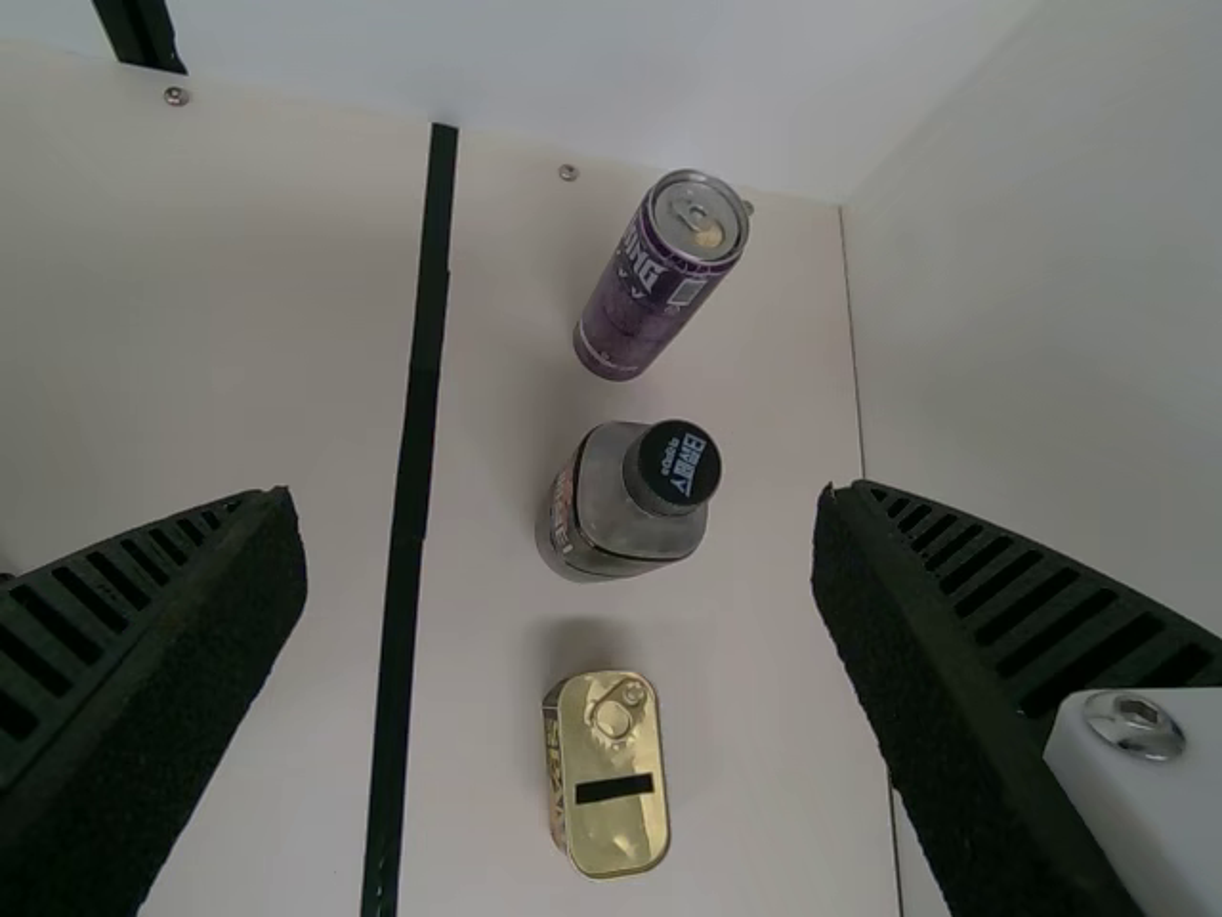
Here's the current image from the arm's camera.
(1) What does the SPAM tin measure lengthwise? Reply in plain English.
Solution: Physically, the SPAM tin is about 98 mm in length.
(2) check: width of the SPAM tin < 30 mm? (yes/no)
Solution: No
